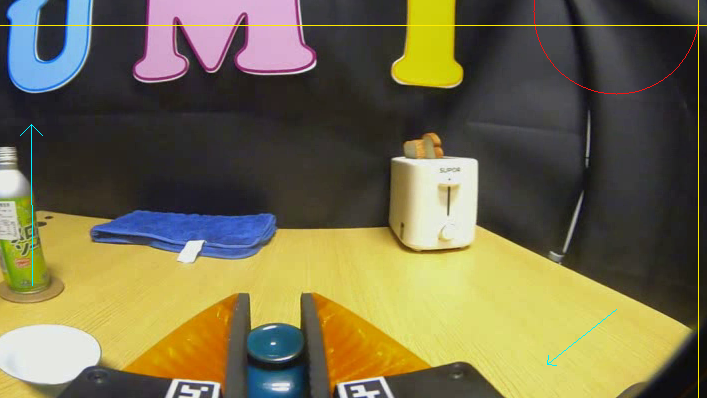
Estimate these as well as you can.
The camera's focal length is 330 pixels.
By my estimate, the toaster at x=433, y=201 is 49.3 centimetres from the camera.
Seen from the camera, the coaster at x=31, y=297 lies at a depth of 21.3 centimetres.
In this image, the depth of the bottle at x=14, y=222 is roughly 19.8 centimetres.
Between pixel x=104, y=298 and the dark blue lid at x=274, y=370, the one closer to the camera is the dark blue lid at x=274, y=370.
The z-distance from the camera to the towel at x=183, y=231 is 54.7 centimetres.
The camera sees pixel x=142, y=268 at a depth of 39.9 centimetres.
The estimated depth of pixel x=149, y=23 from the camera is 44.6 centimetres.
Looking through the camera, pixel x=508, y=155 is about 64.9 centimetres away.
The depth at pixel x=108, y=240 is 48.8 centimetres.
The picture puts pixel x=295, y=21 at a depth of 51.5 centimetres.
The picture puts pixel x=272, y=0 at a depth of 48.8 centimetres.
